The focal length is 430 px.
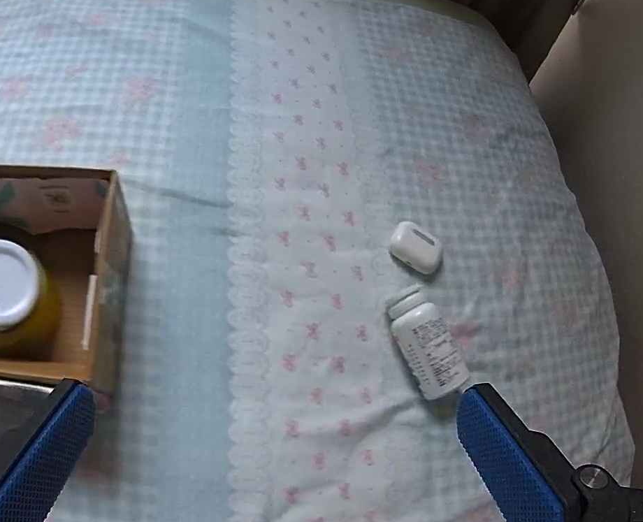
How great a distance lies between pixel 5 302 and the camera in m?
0.282

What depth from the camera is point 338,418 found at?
16.71 inches

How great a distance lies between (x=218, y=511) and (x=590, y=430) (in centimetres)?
49.8

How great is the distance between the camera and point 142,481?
348 millimetres

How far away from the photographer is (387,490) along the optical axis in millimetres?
408

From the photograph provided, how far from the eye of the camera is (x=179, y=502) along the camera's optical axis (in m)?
0.351

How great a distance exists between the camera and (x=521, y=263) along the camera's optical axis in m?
0.556

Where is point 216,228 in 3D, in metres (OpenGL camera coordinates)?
(-0.115, 0.036, -0.465)

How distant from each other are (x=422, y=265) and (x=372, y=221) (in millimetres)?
81

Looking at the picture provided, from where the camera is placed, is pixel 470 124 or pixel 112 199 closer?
pixel 112 199

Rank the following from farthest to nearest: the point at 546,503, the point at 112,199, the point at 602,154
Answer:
the point at 602,154 > the point at 112,199 > the point at 546,503

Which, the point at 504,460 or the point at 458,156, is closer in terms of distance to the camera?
the point at 504,460

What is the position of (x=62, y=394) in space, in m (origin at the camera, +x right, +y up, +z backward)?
(-0.065, -0.034, -0.091)

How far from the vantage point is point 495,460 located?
9.0cm

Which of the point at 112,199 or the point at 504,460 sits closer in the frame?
the point at 504,460

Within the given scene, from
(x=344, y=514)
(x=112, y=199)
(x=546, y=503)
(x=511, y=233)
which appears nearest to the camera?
(x=546, y=503)

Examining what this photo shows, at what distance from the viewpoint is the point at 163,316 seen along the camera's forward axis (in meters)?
0.415

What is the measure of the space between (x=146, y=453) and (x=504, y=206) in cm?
55.2

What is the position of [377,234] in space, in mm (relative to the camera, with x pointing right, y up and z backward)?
(68, 32, -515)

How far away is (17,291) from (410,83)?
594 millimetres

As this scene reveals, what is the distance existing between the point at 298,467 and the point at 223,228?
268mm

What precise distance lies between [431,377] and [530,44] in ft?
2.348

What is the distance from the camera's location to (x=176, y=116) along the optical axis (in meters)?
0.503
